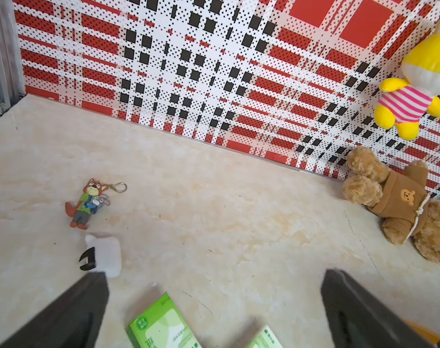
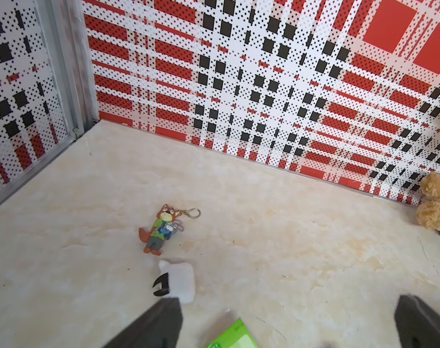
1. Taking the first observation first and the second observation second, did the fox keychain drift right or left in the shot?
right
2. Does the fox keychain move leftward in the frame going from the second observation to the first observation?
yes
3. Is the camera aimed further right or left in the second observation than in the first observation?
left
